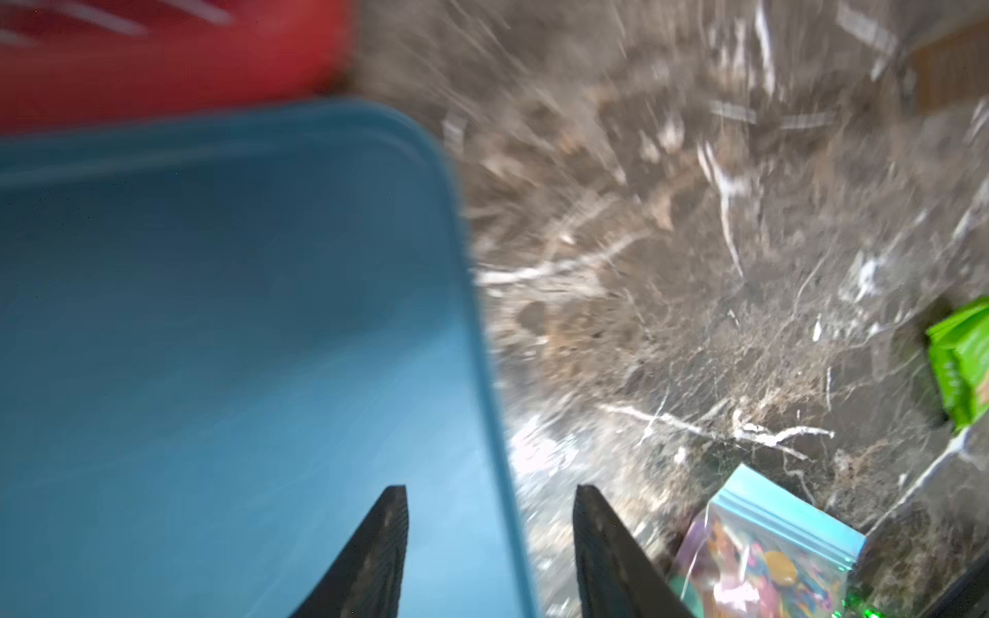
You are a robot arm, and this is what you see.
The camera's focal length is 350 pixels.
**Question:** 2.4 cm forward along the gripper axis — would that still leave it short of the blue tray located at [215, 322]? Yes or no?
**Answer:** Yes.

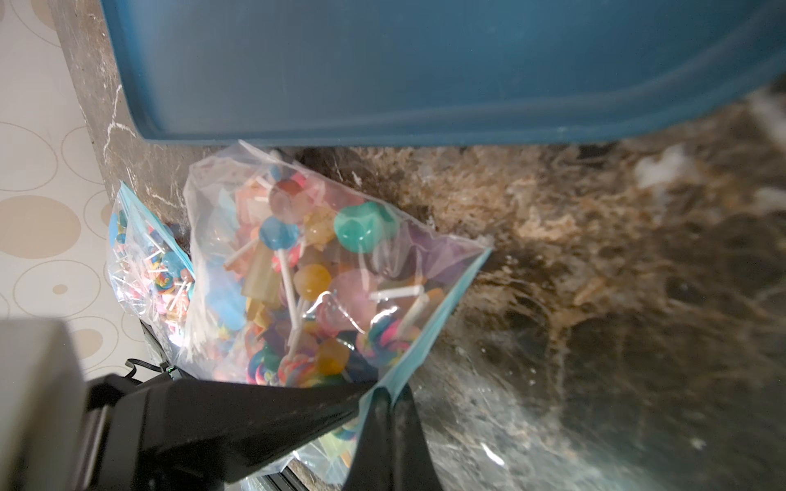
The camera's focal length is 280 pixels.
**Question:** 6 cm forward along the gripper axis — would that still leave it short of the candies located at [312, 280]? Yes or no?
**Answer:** No.

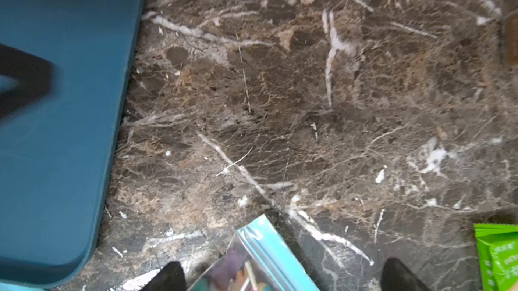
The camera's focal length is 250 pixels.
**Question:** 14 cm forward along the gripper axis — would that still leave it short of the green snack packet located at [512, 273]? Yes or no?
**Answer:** No.

